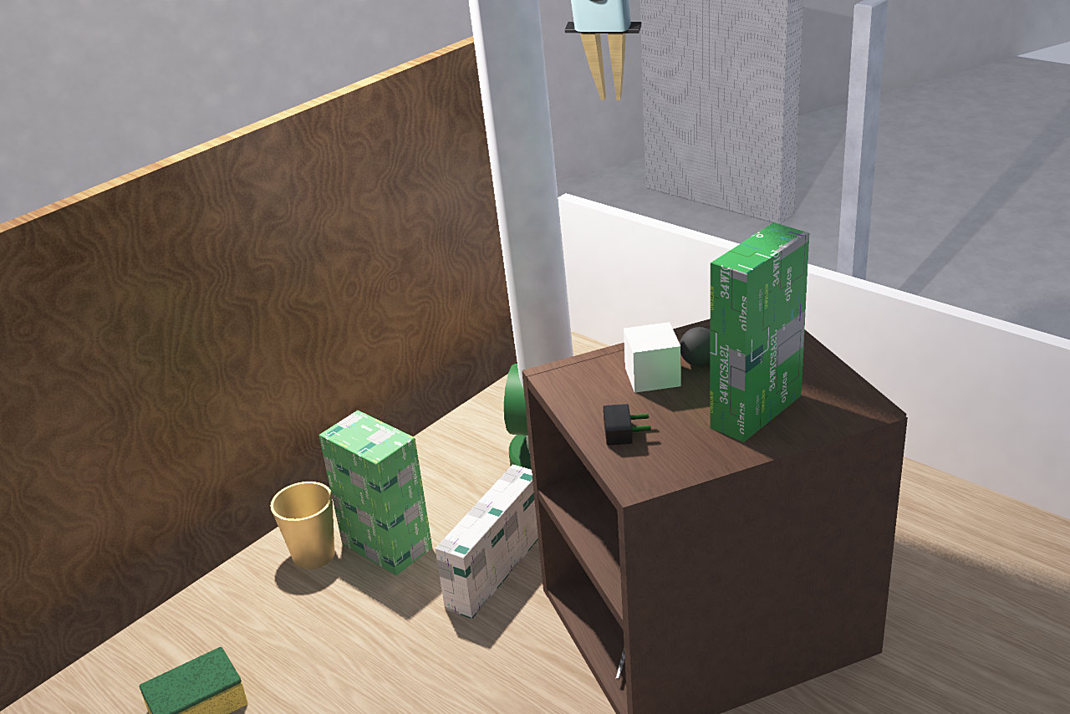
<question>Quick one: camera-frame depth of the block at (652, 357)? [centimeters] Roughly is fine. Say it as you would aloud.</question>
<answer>one hundred fifteen centimetres</answer>
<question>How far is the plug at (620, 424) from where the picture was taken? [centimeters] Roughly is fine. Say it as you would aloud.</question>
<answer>one hundred nine centimetres</answer>
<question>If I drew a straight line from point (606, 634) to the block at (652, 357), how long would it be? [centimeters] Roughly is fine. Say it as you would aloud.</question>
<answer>thirty-four centimetres</answer>
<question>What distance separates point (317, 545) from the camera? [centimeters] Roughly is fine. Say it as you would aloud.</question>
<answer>one hundred forty-two centimetres</answer>
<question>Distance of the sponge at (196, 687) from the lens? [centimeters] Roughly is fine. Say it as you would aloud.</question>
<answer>one hundred twenty-four centimetres</answer>
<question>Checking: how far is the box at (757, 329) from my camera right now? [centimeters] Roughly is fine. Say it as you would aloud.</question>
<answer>one hundred four centimetres</answer>
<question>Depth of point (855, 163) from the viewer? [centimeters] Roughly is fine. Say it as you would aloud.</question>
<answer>two hundred ninety-two centimetres</answer>
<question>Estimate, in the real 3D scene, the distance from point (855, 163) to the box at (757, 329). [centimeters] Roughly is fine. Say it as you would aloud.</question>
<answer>two hundred three centimetres</answer>
